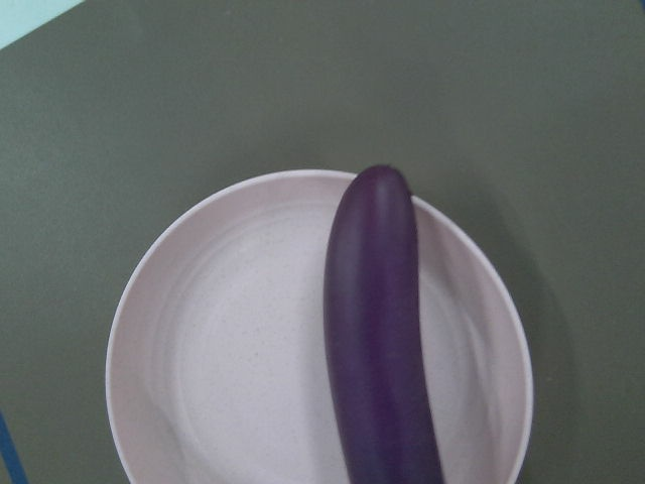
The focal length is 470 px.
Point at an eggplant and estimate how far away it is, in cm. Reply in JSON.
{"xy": [373, 332], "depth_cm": 19.7}
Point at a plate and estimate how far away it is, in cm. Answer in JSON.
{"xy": [218, 385], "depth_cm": 24.5}
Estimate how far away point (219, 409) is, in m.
0.246
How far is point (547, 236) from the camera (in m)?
0.225
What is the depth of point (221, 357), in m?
0.245
